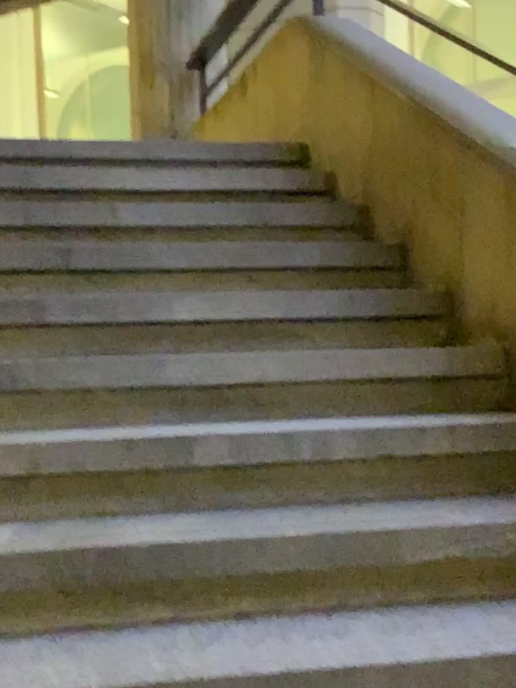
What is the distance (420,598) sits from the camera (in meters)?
2.07

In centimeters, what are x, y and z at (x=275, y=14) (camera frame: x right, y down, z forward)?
(7, -131, 481)

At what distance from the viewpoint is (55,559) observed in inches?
78.0

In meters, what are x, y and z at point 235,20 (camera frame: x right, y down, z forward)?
(-0.09, -1.35, 5.05)

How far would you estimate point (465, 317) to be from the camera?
3.04 metres

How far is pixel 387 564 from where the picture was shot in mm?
2123

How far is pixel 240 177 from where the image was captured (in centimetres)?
404

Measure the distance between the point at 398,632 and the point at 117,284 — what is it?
5.07ft

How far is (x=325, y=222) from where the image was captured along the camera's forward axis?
3.75 metres

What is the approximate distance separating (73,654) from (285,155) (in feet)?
9.46

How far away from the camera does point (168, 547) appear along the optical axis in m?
2.03

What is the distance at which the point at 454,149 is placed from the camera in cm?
314

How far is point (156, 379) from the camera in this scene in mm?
2645

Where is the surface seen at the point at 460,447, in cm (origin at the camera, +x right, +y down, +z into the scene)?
(44, 22, 257)
